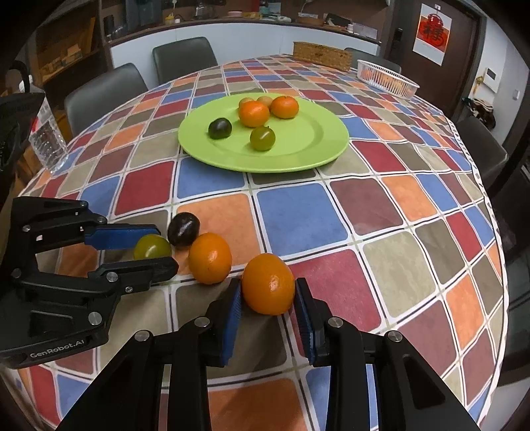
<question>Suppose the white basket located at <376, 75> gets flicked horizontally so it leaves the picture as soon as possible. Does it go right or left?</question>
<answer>Right.</answer>
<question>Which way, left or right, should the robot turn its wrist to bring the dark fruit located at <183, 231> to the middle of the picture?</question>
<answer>Left.</answer>
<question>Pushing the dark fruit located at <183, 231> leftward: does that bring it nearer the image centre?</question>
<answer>No.</answer>
